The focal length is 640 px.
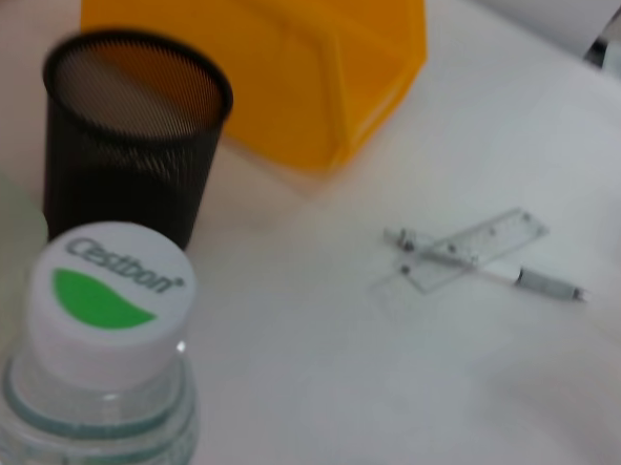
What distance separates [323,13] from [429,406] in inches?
11.54

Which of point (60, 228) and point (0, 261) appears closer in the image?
point (0, 261)

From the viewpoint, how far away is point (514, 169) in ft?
1.72

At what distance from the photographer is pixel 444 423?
1.108 feet

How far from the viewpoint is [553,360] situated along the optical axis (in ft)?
1.29

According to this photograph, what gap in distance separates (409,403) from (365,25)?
0.898ft

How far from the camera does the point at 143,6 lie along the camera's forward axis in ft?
1.29

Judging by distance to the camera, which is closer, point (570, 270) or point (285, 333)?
point (285, 333)

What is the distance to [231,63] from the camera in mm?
388

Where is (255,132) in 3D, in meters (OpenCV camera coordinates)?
(-0.036, -0.065, 0.417)

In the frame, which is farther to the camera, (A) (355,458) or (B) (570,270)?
(B) (570,270)

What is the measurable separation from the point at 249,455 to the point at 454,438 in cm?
11.0

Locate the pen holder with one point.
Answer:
[132,131]

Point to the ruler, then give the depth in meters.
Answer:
[474, 248], 0.442 meters

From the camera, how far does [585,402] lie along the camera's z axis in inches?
14.95

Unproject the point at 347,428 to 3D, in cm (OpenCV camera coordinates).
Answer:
(1.8, 9.8, 31.7)

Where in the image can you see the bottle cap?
[111, 289]

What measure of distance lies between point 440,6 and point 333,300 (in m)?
0.44

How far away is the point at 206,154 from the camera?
298 mm

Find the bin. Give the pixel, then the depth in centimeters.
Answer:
[286, 69], 37.1 centimeters

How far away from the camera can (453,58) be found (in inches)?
24.41
